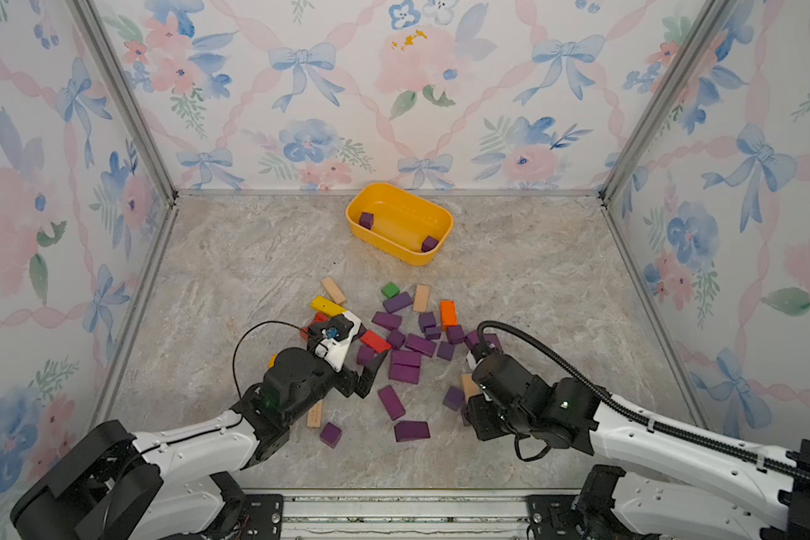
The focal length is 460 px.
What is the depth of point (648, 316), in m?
1.014
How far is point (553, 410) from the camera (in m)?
0.579
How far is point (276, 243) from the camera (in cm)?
112.6
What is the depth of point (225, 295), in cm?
103.7
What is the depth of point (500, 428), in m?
0.711
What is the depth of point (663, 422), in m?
0.515
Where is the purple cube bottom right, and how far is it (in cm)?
(455, 398), 86.6 cm
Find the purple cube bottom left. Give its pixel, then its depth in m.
(330, 433), 0.825 m
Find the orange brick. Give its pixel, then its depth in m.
(449, 310), 0.995 m
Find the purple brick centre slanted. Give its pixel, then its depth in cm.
(415, 343), 95.6 cm
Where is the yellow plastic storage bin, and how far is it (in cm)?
(403, 218), 116.6 cm
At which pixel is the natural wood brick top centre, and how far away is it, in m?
(421, 298), 1.024 m
